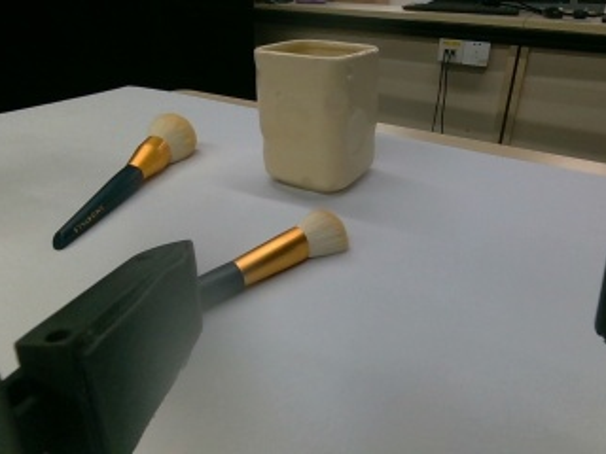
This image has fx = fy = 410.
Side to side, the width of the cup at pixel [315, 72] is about 0.09 m.
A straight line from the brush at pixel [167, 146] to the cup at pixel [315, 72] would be 0.17 m long.
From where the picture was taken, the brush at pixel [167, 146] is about 0.38 m away.
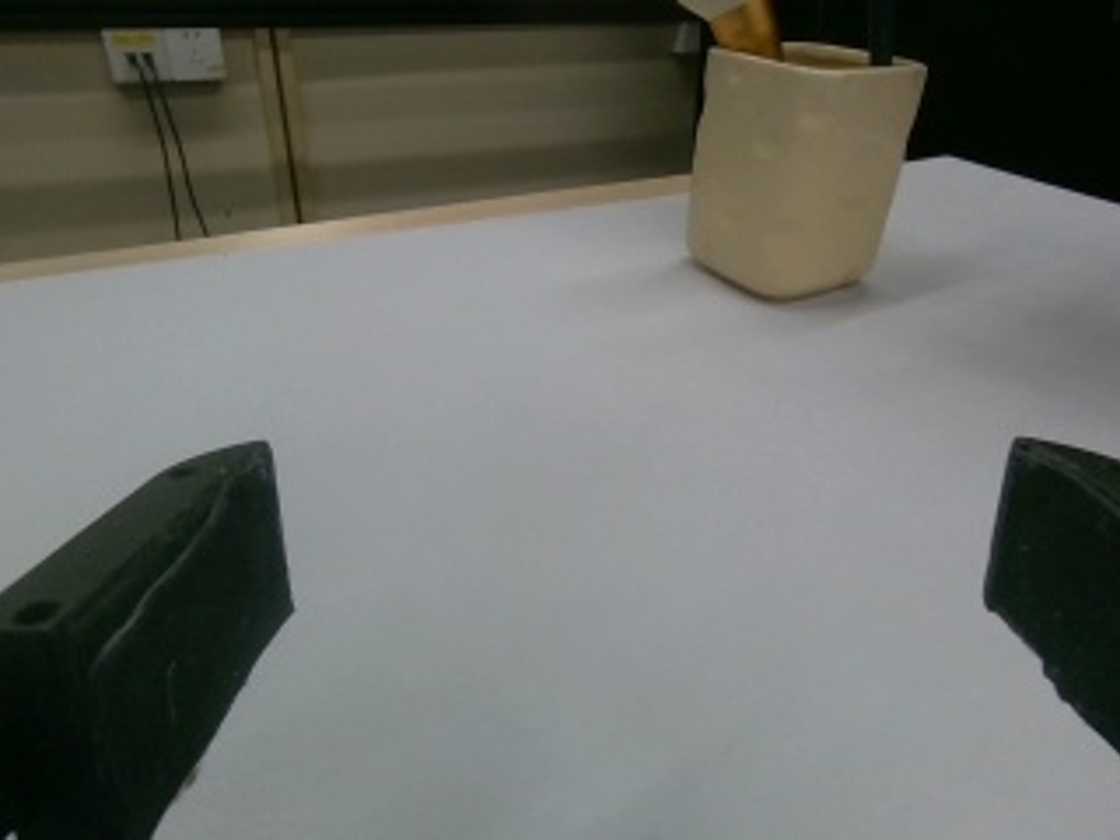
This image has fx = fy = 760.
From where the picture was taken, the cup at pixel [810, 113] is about 0.33 m away.
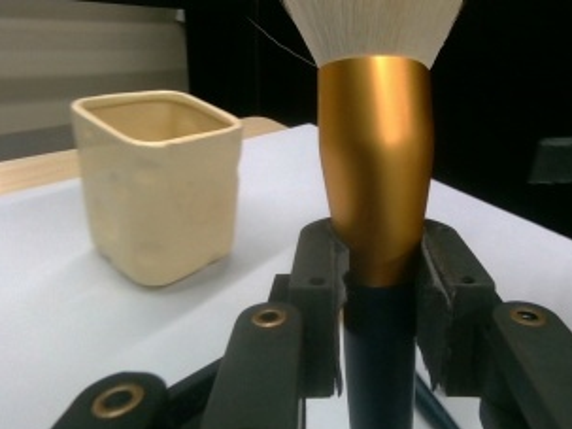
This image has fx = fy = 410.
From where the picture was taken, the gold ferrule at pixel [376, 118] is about 0.07 m away.
